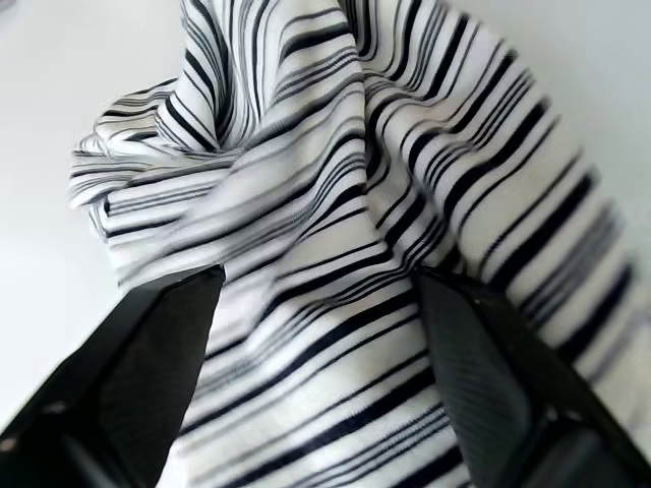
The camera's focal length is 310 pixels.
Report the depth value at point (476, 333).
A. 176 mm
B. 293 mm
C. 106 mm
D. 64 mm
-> D
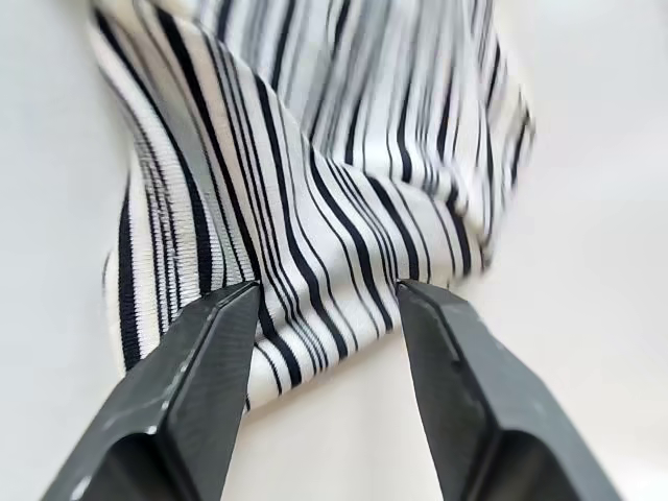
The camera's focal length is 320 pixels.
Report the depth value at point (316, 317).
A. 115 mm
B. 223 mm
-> A
